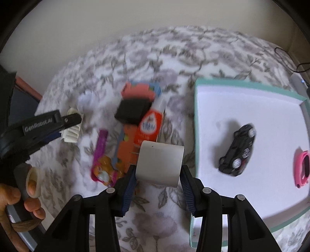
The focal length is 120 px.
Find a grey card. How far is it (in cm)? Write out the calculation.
Location: (160, 162)
Edges: (138, 160), (180, 167)
Size in the image = sqrt((180 - 138)^2 + (167 - 160)^2) = 43 px
Actual size ≈ 4.1 cm
Distance = focal length * actual size / size in the image = 120 * 4.1 / 43 = 11.4 cm
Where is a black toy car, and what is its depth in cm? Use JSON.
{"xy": [237, 150], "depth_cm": 11.7}
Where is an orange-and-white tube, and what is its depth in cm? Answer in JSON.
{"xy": [149, 124], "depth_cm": 15.2}
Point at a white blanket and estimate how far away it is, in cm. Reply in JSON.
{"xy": [170, 50], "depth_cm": 23.8}
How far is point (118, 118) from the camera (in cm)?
18.2
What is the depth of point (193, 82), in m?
0.195
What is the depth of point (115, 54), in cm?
30.4
